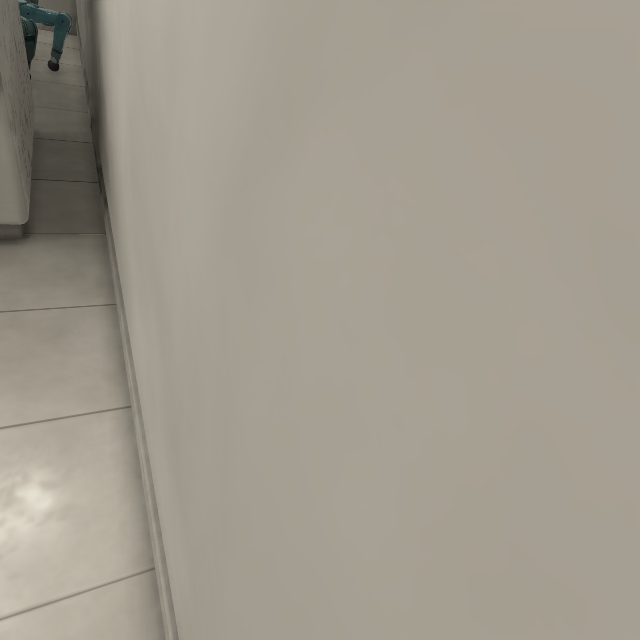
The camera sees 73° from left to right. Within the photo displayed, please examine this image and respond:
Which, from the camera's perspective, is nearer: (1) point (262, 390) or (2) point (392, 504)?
(2) point (392, 504)

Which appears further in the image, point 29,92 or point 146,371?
point 29,92

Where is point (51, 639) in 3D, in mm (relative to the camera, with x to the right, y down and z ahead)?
(-345, 411, 556)

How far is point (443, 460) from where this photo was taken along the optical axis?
0.080m

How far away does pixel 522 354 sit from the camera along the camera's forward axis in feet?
0.206

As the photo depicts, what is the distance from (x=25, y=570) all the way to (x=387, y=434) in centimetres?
73.6

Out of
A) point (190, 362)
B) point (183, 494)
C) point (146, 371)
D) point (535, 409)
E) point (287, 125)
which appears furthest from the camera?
point (146, 371)

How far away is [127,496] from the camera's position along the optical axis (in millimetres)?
708

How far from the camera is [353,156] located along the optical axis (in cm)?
9.7

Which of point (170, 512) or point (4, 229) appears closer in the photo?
point (170, 512)

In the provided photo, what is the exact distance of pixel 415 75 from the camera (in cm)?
7.7

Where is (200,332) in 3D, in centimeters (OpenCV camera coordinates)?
(-7.2, 0.7, 25.9)

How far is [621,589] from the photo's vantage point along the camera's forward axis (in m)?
0.053

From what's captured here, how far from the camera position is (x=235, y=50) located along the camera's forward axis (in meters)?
0.160

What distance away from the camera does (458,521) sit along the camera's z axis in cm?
7.8

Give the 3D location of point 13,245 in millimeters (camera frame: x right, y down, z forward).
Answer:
(-763, -185, 1076)

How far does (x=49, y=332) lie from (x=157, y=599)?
0.582 meters

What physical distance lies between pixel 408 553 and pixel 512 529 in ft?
0.105

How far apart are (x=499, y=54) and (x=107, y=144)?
106.2cm

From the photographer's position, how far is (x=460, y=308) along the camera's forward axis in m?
0.073

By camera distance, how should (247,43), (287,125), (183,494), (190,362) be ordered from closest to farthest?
1. (287,125)
2. (247,43)
3. (190,362)
4. (183,494)

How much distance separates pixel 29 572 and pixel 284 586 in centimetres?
63.7

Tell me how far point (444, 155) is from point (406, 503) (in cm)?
6.9
